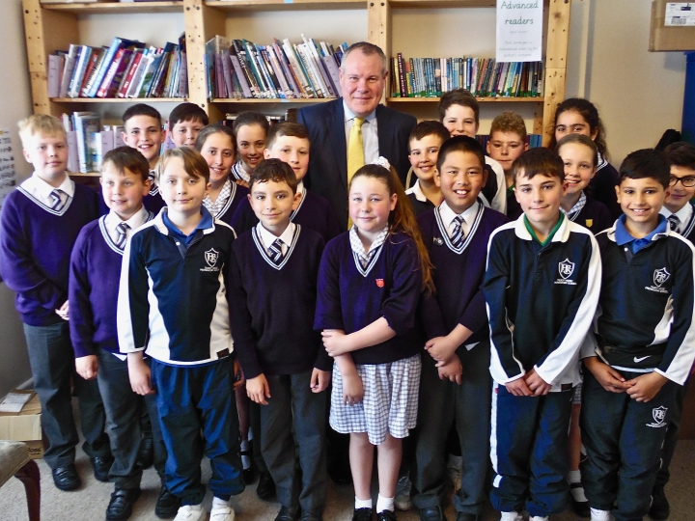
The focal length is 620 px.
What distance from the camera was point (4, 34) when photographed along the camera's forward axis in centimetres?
323

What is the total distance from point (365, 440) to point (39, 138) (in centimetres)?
163

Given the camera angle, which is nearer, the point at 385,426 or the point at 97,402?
the point at 385,426

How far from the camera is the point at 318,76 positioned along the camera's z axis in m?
3.45

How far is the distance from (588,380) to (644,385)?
7.2 inches

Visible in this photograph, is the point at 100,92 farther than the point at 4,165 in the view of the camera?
Yes

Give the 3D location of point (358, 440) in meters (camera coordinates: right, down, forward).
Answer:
(0.04, 0.61, 2.11)

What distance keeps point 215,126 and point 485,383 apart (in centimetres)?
140

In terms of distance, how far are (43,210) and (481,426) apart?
1.78 metres

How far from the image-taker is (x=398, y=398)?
6.62ft

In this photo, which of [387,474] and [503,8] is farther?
[503,8]

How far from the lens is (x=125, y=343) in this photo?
2.06 meters

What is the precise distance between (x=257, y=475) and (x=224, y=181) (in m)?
1.18

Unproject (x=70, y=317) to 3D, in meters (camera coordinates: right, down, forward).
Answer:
(-0.97, 0.20, 2.23)

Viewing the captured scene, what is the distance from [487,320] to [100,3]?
2836mm

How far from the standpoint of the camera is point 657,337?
187cm

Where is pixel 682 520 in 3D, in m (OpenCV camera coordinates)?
(1.20, 0.93, 2.19)

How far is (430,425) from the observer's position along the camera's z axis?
211cm

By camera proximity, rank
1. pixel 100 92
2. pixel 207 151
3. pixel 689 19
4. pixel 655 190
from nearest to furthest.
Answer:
pixel 655 190 < pixel 207 151 < pixel 689 19 < pixel 100 92

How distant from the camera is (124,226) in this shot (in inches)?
85.6

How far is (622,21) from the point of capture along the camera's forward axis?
336 centimetres

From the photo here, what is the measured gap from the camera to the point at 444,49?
3538 millimetres

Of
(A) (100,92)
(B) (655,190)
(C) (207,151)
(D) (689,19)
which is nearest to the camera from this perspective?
(B) (655,190)
